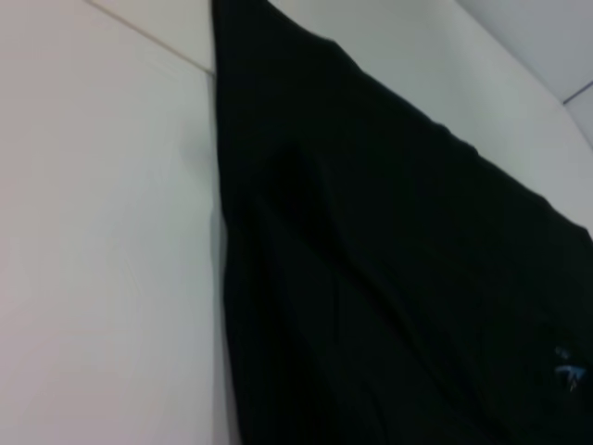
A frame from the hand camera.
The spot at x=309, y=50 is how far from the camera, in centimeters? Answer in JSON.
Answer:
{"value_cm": 41.4}
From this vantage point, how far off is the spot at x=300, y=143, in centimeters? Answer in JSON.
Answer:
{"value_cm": 33.0}
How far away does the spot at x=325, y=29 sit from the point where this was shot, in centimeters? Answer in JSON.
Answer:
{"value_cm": 46.9}
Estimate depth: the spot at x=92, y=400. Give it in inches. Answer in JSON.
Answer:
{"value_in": 6.6}
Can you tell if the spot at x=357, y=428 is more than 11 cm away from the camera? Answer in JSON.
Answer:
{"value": true}
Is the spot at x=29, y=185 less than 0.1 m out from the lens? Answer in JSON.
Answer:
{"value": false}
